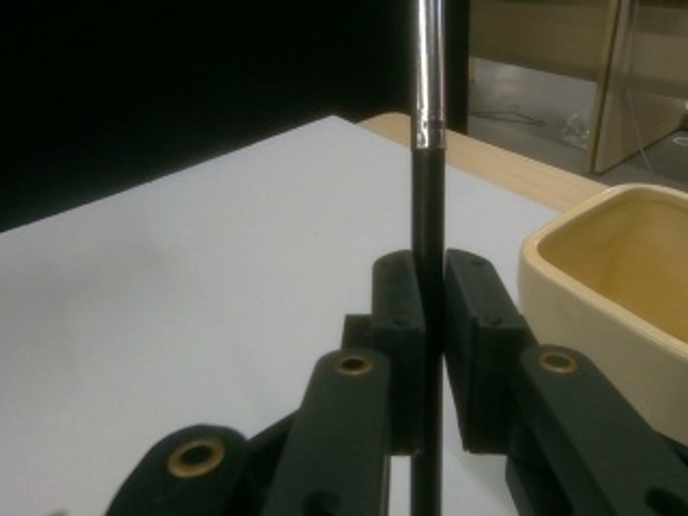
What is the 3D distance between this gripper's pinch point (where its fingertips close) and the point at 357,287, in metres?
0.229

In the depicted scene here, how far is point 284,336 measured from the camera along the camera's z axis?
31.3cm

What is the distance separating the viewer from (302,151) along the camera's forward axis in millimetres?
538

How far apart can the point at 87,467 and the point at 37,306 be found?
0.573ft

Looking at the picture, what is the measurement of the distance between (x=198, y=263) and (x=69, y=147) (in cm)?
45.8

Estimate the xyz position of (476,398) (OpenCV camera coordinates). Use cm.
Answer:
(2.2, 2.3, 7.6)

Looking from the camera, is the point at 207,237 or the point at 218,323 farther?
the point at 207,237

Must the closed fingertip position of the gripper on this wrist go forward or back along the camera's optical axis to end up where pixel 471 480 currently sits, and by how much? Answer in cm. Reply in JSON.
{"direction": "forward", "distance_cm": 10.4}

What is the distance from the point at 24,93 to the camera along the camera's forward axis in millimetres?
656

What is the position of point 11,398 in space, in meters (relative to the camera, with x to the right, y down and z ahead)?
(-0.206, 0.088, 0.310)

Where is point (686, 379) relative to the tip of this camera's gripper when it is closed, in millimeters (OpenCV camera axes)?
(80, 29, 15)

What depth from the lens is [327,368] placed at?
6.8 centimetres

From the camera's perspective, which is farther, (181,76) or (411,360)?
(181,76)

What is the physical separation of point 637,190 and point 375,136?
38.4cm

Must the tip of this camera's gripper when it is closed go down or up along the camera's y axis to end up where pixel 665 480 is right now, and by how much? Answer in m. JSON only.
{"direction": "down", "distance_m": 0.016}

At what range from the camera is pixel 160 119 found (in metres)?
0.823

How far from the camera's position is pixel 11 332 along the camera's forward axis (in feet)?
1.191

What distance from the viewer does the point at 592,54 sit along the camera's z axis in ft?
4.214

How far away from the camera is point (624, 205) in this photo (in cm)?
18.8

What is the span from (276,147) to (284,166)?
0.189ft

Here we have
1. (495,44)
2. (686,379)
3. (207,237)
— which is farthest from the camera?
(495,44)

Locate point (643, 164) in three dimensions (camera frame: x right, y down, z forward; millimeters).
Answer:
(1026, -321, 1504)

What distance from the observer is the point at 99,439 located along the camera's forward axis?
0.898 ft

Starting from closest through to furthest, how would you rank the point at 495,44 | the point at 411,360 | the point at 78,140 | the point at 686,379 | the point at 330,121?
the point at 411,360 → the point at 686,379 → the point at 330,121 → the point at 78,140 → the point at 495,44

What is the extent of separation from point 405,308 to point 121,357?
296 millimetres

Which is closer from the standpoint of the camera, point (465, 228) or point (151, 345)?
point (151, 345)

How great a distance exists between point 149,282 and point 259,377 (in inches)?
5.89
